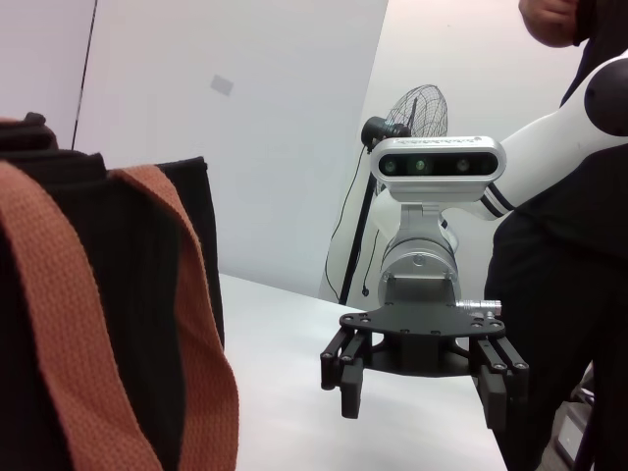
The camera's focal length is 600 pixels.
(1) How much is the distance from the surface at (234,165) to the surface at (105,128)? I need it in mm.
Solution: Best guess: 191 millimeters.
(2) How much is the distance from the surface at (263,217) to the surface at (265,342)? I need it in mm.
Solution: Best guess: 287 millimeters.
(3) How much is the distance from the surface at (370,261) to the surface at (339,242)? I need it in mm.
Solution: Best guess: 162 millimeters.
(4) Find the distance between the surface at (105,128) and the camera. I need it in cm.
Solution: The depth is 87.1 centimeters.
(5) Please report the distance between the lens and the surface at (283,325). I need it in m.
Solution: Its depth is about 0.733 meters.
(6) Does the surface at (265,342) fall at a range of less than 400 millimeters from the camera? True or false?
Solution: false
